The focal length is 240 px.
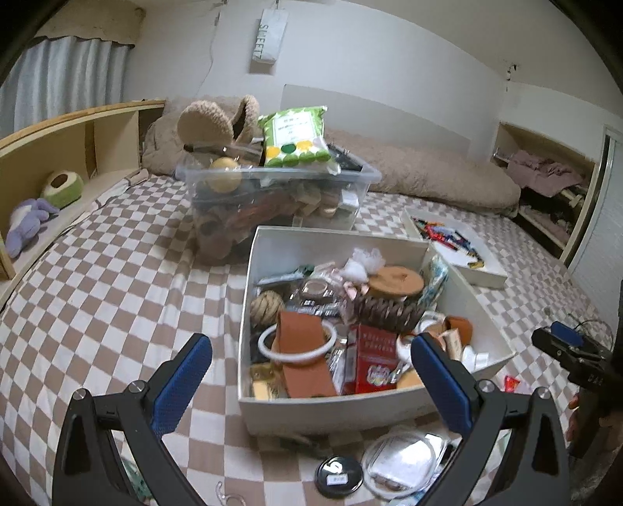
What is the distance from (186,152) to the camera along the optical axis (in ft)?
1.138

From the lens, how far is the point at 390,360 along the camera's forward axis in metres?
0.225

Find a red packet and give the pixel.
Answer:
(512, 383)

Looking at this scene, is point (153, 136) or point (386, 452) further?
point (153, 136)

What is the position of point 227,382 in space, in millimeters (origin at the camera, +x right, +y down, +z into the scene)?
(-99, 139, 253)

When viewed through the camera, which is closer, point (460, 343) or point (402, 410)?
point (402, 410)

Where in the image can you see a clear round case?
(401,465)

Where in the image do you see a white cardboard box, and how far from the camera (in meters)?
(335, 417), 0.174 meters

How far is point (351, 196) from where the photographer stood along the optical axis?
18.02 inches

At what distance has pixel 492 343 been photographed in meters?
0.231

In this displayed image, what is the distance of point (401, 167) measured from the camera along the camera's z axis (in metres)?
0.870

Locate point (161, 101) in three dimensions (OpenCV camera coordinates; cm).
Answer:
(-66.5, -74.7, 72.4)

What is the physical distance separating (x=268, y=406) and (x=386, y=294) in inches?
9.51

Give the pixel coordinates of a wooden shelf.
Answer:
(70, 164)

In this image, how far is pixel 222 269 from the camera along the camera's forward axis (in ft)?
1.418

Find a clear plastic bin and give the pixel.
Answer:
[273, 195]

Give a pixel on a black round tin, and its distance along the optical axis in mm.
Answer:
[338,469], 172 mm

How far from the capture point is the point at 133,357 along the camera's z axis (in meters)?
0.236

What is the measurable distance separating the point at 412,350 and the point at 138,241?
0.542m

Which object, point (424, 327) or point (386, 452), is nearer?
point (386, 452)

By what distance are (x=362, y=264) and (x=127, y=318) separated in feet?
1.225

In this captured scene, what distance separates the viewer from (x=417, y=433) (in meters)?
0.200

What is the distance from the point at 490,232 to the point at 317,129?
917 millimetres
